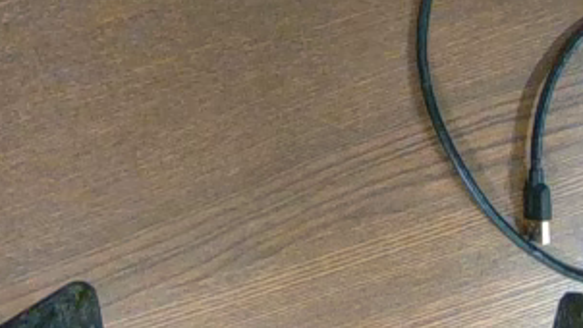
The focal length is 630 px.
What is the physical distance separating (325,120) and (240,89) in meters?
0.05

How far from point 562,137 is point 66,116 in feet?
0.88

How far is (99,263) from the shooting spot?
0.35 meters

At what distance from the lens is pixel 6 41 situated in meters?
0.34

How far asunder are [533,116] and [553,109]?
0.039 feet

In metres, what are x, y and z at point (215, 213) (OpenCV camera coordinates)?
(-0.040, 0.026, 0.344)

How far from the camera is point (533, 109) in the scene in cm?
33.5

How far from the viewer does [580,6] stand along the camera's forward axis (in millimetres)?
329

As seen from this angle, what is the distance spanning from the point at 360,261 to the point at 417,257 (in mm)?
32

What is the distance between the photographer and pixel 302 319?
0.35 metres

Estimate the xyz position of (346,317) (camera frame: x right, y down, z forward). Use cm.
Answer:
(3.1, 8.2, 34.8)

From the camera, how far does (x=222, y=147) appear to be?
1.117 feet

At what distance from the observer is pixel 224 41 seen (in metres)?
0.34

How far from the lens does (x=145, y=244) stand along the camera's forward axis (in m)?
0.35

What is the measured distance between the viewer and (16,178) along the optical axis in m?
0.34

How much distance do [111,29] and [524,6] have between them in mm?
224

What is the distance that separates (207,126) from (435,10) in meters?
0.14

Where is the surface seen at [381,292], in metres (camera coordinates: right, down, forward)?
(0.049, 0.069, 0.346)
